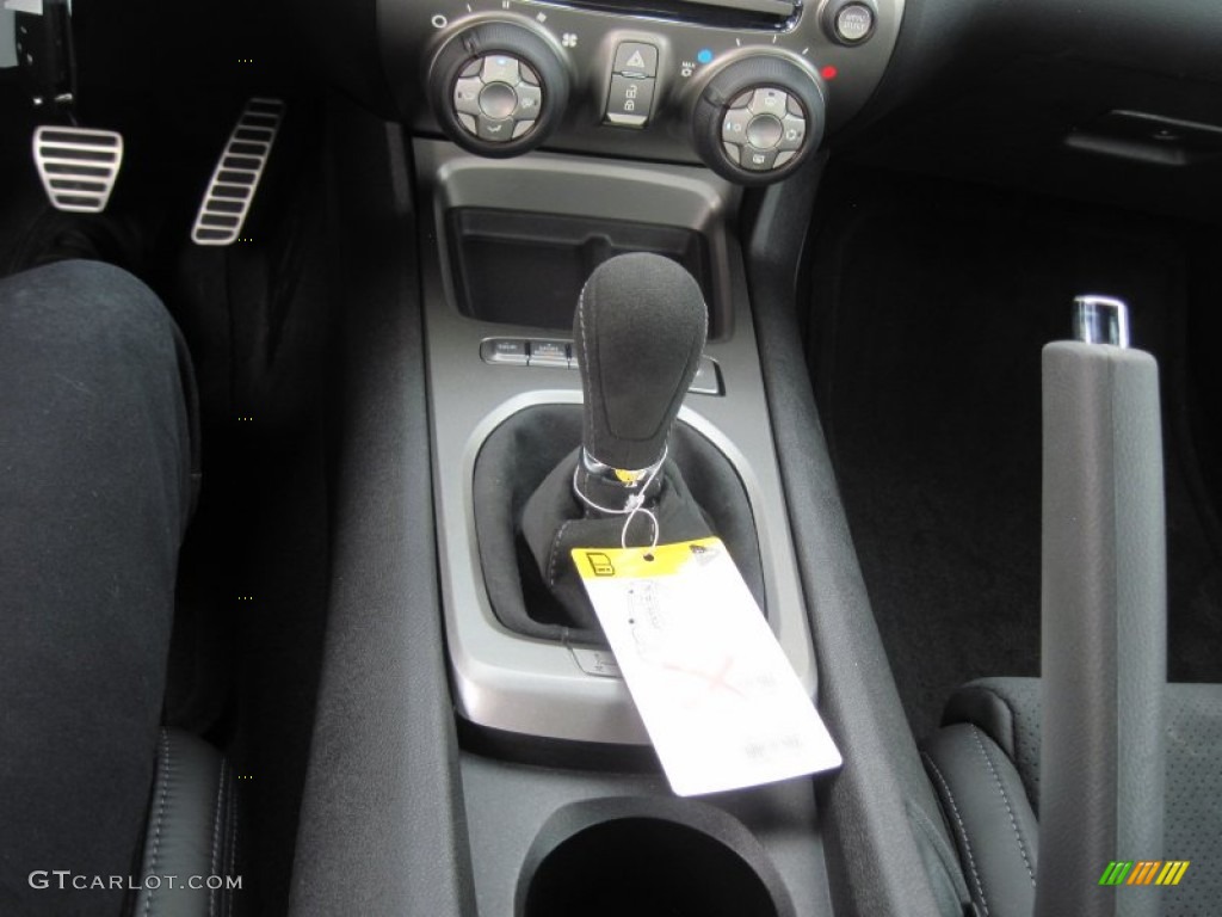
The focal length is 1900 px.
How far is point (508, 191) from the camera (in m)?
1.206
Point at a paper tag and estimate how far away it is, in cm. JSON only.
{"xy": [703, 668], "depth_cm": 94.7}
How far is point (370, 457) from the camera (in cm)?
105.9
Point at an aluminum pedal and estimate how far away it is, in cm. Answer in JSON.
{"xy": [239, 173], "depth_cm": 146.2}
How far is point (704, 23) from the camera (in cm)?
107.9
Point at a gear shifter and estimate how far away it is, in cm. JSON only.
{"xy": [624, 441], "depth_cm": 92.0}
